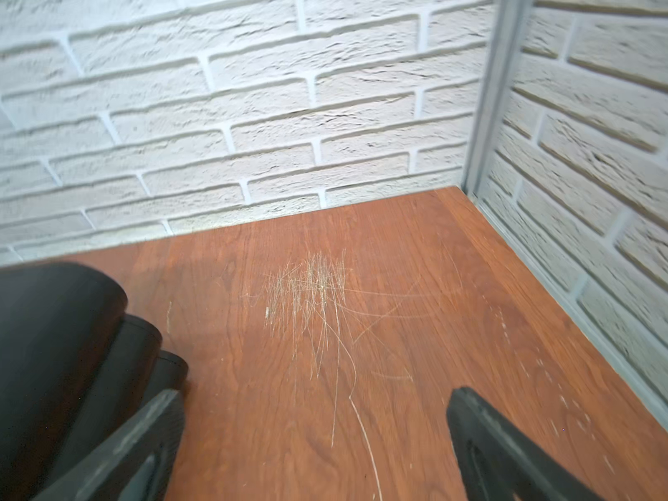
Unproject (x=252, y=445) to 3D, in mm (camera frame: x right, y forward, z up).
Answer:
(-76, 260, -169)

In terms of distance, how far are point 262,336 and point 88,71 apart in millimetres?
424

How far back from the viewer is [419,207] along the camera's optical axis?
1.606ft

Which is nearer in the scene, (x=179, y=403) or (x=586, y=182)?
(x=179, y=403)

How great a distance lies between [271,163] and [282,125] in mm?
62

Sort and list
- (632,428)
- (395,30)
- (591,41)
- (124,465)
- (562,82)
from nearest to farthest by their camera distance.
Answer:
1. (124,465)
2. (632,428)
3. (591,41)
4. (562,82)
5. (395,30)

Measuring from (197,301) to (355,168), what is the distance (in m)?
0.336

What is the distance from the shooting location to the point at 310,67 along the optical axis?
0.433m

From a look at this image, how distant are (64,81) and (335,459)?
56.7 centimetres

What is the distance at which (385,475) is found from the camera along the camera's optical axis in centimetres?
23.5

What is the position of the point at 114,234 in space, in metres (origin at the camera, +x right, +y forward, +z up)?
(-0.420, 0.514, 0.028)

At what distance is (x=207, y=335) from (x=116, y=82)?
0.366 m

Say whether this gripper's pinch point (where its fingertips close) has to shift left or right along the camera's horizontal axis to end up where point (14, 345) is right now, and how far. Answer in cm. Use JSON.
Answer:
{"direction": "left", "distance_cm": 19.0}

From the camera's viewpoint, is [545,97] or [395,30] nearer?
[545,97]

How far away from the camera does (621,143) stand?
11.43 inches

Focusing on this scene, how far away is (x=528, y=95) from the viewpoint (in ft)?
1.277

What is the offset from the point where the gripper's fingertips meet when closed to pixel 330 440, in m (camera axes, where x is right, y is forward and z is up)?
(0.000, 0.161, -0.111)

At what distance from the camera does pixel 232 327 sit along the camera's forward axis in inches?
13.94

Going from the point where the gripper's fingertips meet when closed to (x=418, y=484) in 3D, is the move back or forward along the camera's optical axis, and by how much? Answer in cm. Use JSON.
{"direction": "forward", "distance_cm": 13.4}

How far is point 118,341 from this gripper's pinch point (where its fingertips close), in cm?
19.3

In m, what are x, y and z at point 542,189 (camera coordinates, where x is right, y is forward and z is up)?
(0.282, 0.396, 0.078)

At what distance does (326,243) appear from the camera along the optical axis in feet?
1.465

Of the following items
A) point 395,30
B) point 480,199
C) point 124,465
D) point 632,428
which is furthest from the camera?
point 480,199

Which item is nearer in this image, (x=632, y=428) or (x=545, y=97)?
(x=632, y=428)

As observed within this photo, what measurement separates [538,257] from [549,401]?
0.709 feet

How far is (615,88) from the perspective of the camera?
0.940 feet

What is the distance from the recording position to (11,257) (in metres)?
0.516
